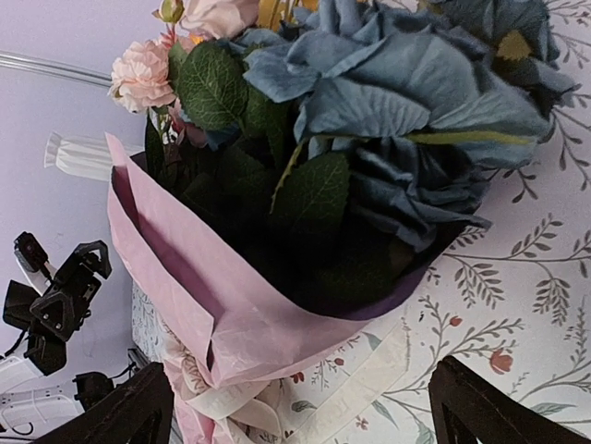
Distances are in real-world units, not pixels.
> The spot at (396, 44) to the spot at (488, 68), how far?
Just about 1 inch.
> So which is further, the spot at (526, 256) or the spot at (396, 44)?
The spot at (526, 256) sits farther back.
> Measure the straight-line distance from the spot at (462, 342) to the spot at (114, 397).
It comes to 6 inches.
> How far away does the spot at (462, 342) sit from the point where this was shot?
5 inches, roughly.
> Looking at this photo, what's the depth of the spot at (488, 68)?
It's about 3 inches away.
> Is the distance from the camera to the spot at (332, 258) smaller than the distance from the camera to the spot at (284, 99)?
nope
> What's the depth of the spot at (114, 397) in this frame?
I'd say 3 inches.
